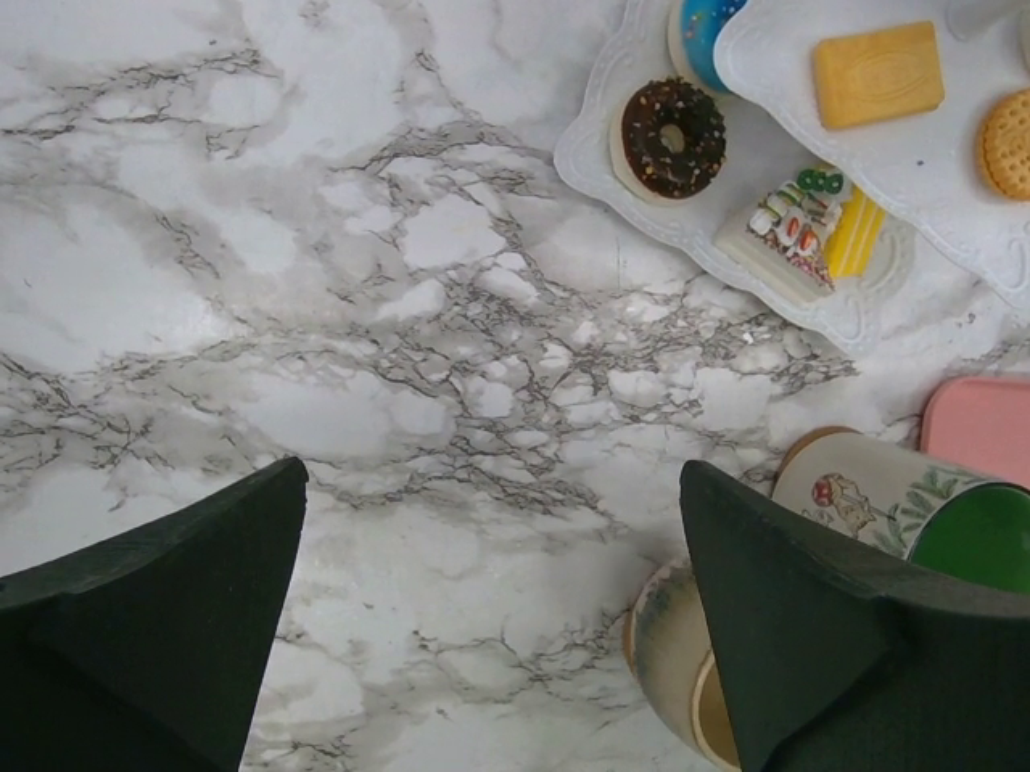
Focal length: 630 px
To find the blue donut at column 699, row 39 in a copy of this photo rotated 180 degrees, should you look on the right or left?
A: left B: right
A
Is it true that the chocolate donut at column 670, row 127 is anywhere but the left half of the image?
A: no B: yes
B
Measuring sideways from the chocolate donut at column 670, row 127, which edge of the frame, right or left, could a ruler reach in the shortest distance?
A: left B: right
B
